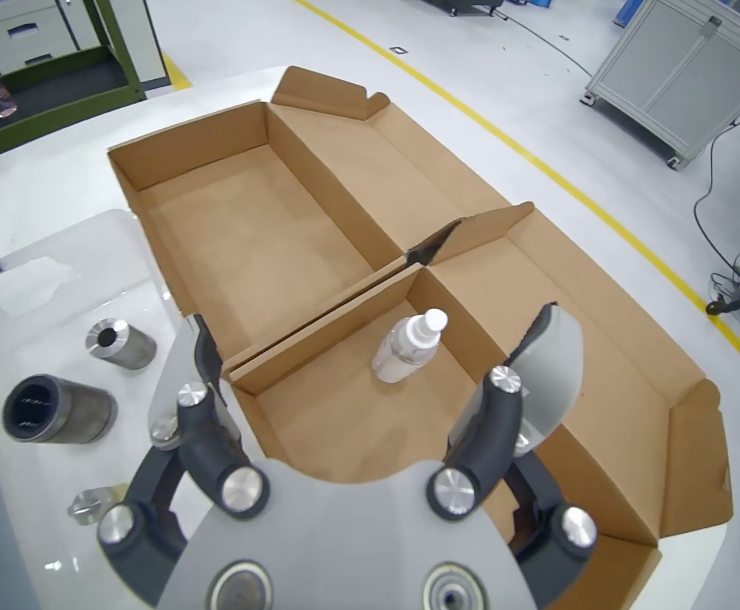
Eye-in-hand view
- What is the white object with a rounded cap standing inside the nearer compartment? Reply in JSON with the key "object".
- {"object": "small plastic bottle"}
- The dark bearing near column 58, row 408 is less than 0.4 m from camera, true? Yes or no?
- Yes
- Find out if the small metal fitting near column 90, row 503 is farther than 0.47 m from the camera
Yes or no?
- No
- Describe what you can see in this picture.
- My gripper is held over a white table with two open cardboard boxes, one holding a small white-capped item, and some metal parts on a plastic surface to the left, with a workshop floor behind.
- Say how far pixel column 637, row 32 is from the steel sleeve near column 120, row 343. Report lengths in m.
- Approximately 3.301 m
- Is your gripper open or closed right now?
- My gripper is open, with its two fingers spread apart.
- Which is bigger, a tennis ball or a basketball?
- A basketball
